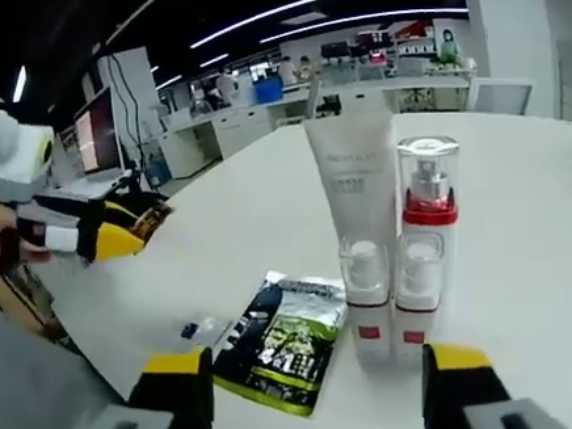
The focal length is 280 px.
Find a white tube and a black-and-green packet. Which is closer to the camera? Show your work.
White tube: at (352, 146), depth ≈ 17.3 cm
Black-and-green packet: at (273, 360), depth ≈ 23.2 cm
Depths: 17.3 < 23.2
Closer to the camera: white tube
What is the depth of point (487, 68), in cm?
184.4
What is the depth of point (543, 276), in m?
0.230
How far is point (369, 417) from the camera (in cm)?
17.0
